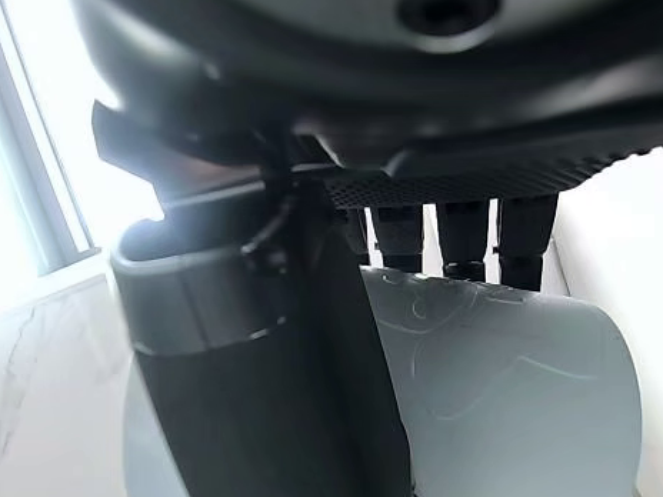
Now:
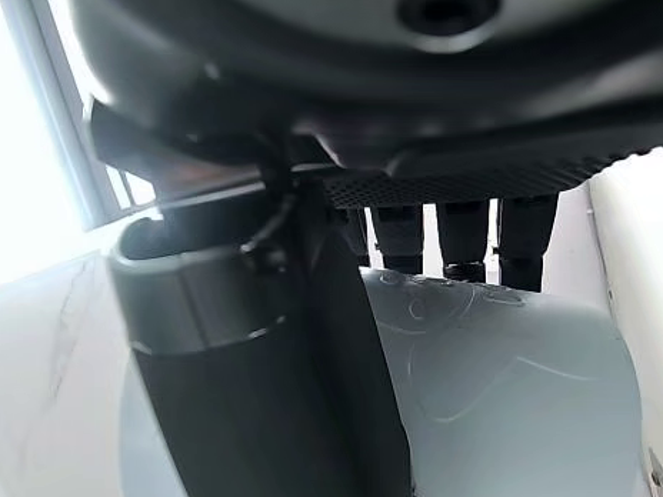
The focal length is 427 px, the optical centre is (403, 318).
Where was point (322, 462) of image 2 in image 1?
on the gripper
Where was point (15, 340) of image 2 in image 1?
out of view
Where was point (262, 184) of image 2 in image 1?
on the gripper
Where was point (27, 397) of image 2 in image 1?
out of view
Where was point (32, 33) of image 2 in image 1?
out of view
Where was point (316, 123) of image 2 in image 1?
on the gripper
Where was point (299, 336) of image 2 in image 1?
on the gripper
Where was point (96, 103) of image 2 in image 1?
on the gripper
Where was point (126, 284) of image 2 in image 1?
on the gripper
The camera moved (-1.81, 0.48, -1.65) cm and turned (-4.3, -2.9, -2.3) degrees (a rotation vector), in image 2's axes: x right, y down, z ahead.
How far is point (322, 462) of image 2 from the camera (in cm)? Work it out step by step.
Same point in image 1: it moves with the camera, so can't triangulate
Depth ≈ 5.9 cm
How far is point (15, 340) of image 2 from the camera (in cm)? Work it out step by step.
Same point in image 1: out of view, so can't triangulate
Depth ≈ 93.6 cm
